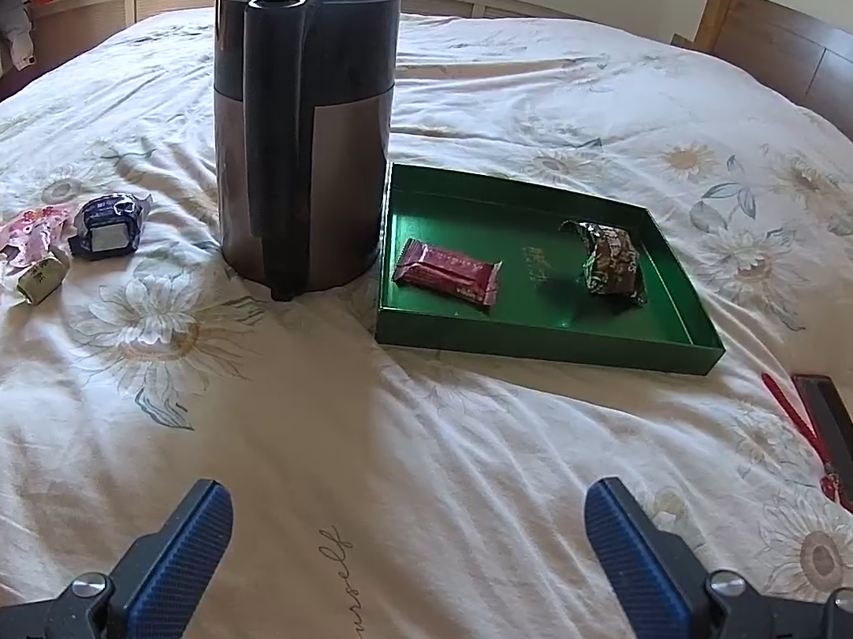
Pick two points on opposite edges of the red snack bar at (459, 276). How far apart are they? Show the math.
Real size ≈ 8.6 cm
Endpoints: (399, 260), (497, 287)
Size in pixels = √((497 − 399)² + (287 − 260)²) = 102 px
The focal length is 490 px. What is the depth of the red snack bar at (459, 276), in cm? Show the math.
Distance = focal length × real size / size in pixels = 490 × 8.6 / 102 = 41.3 cm
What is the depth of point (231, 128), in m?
0.298
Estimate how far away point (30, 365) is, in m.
0.268
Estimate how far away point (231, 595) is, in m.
0.201
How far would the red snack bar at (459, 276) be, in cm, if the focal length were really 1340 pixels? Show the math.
Distance = focal length × real size / size in pixels = 1340 × 8.6 / 102 = 113.0 cm
